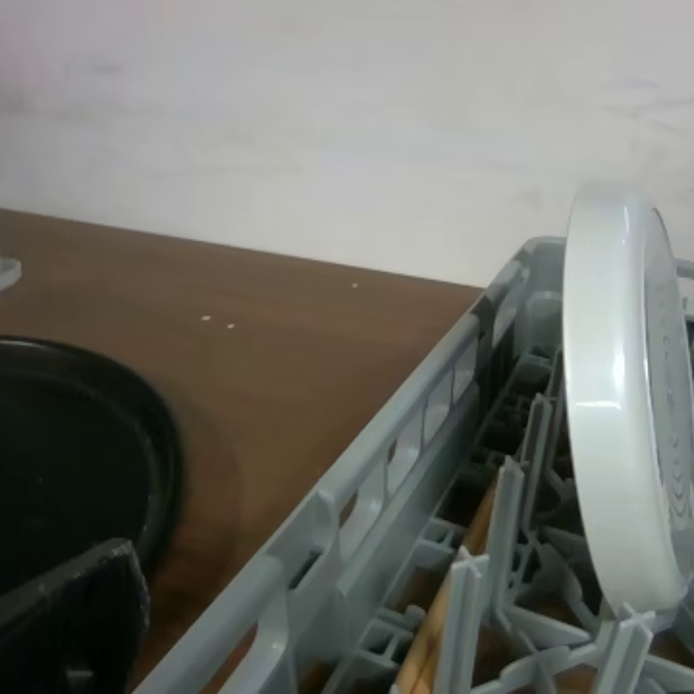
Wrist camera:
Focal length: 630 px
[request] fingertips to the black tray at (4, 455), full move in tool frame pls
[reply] left 256 mm, down 139 mm and forward 232 mm
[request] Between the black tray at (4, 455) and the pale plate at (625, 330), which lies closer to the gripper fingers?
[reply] the pale plate
